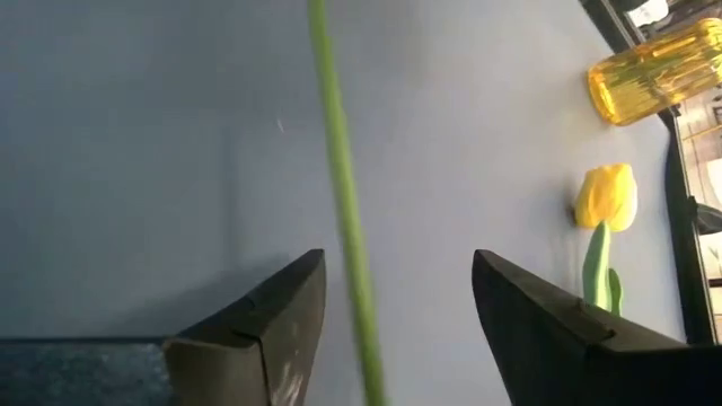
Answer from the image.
* **lateral correction for the yellow tulip:** Right
* **the yellow tulip distance from lens:** 23 cm
